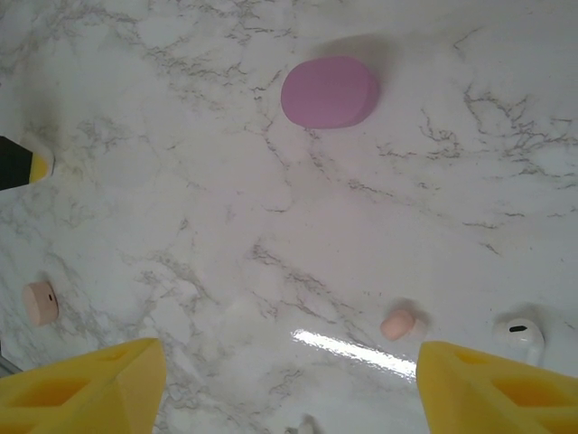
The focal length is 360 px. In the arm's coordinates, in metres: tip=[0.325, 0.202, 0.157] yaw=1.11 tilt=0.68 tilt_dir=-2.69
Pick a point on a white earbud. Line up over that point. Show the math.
White earbud: pixel (519, 333)
Where the gripper would land: (421, 265)
Error right in the image ≈ 0.052 m
Error up in the image ≈ -0.028 m
Image right, in the arm's axes = (cos(yaw), sin(yaw)) = (cos(1.11), sin(1.11)) = (0.445, 0.896)
Image up, in the arm's axes = (-sin(yaw), cos(yaw)) = (-0.896, 0.445)
Move = error right · image right + error up · image up = 0.052 · (0.445, 0.896) + (-0.028) · (-0.896, 0.445) = (0.048, 0.034) m
New position = tip + move = (0.325, 0.202) + (0.048, 0.034) = (0.373, 0.236) m
Distance to move = √(0.048² + 0.034²) = 0.059 m
Lined up before moving (within 0.02 m)? 0.059 ≥ 0.02, so no
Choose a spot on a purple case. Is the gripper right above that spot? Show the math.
Purple case: pixel (330, 91)
Where the gripper would land: (421, 265)
Error right in the image ≈ -0.047 m
Error up in the image ≈ 0.104 m
Image right, in the arm's axes = (cos(yaw), sin(yaw)) = (cos(1.11), sin(1.11)) = (0.445, 0.896)
Image up, in the arm's axes = (-sin(yaw), cos(yaw)) = (-0.896, 0.445)
Move = error right · image right + error up · image up = -0.047 · (0.445, 0.896) + 0.104 · (-0.896, 0.445) = (-0.114, 0.004) m
New position = tip + move = (0.325, 0.202) + (-0.114, 0.004) = (0.211, 0.206) m
Distance to move = √((-0.114)² + 0.004²) = 0.114 m
Lined up (within 0.02 m)? 0.114 ≥ 0.02, so no
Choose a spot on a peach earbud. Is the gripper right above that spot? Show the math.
Peach earbud: pixel (397, 323)
Where the gripper would land: (421, 265)
Error right in the image ≈ -0.011 m
Error up in the image ≈ -0.034 m
Image right, in the arm's axes = (cos(yaw), sin(yaw)) = (cos(1.11), sin(1.11)) = (0.445, 0.896)
Image up, in the arm's axes = (-sin(yaw), cos(yaw)) = (-0.896, 0.445)
Move = error right · image right + error up · image up = -0.011 · (0.445, 0.896) + (-0.034) · (-0.896, 0.445) = (0.026, -0.025) m
New position = tip + move = (0.325, 0.202) + (0.026, -0.025) = (0.351, 0.177) m
Distance to move = √(0.026² + (-0.025)²) = 0.036 m
Lined up (within 0.02 m)? 0.036 ≥ 0.02, so no
